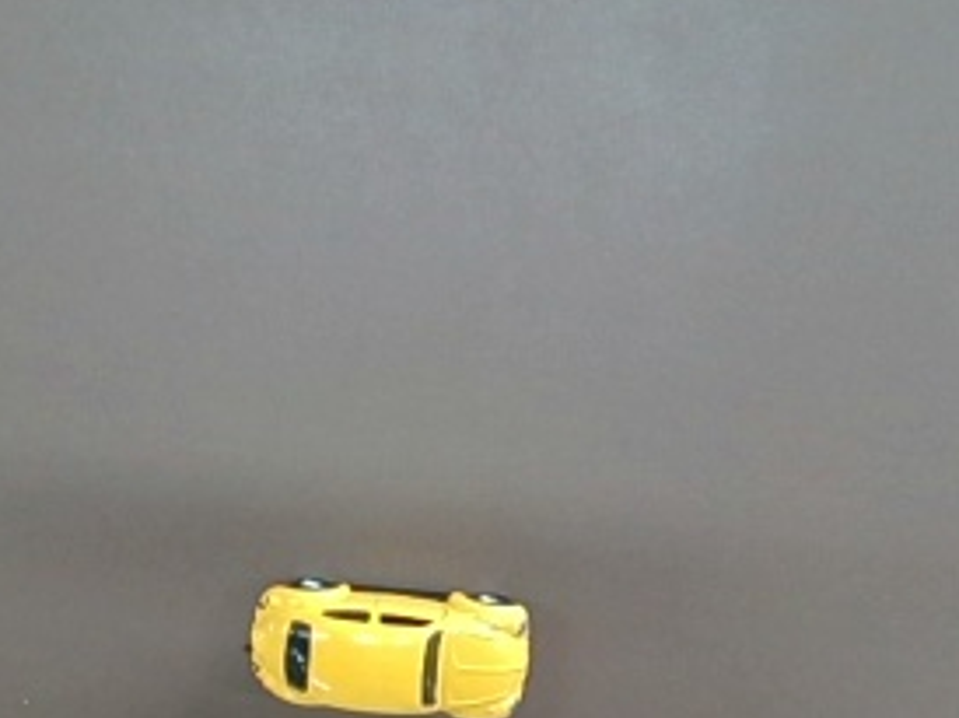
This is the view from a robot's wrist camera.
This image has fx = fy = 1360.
Query: For my lab report, what is the width of the yellow beetle car? [millimeters]
Result: 47
Query: Quick question, how long is the yellow beetle car? [millimeters]
Result: 104
Query: Distance of the yellow beetle car from the lens? [millimeters]
Result: 499
